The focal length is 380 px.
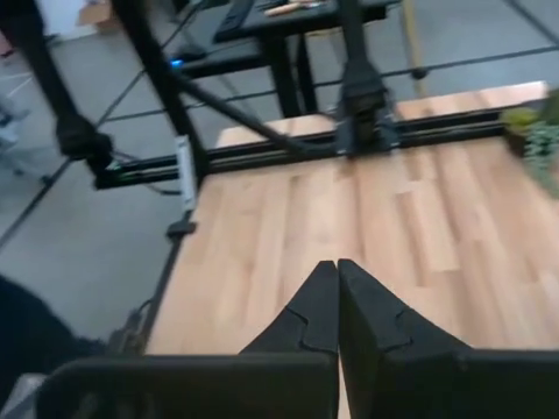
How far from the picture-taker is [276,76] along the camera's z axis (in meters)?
1.215

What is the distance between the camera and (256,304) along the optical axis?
1.898 feet

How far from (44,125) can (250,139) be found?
3387mm

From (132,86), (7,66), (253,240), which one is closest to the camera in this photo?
(253,240)

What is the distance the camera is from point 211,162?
2.828ft

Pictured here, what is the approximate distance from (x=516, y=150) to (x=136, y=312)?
707 millimetres

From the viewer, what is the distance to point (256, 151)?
853 millimetres

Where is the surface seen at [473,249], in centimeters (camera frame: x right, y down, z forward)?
(29.4, 6.1, 55.1)

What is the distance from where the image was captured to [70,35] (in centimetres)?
549.0

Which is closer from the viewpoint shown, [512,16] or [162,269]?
[162,269]

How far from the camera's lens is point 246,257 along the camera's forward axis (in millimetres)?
653

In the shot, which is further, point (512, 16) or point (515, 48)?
point (512, 16)

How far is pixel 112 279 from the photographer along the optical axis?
77.07 inches

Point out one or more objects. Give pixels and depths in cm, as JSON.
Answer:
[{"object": "small leafy plant", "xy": [546, 126], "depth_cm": 59.6}]

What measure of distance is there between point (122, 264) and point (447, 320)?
1865mm

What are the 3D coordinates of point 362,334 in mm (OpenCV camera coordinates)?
(17, 25, 74)

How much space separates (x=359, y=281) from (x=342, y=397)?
42.2 centimetres

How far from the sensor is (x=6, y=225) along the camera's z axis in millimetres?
2555
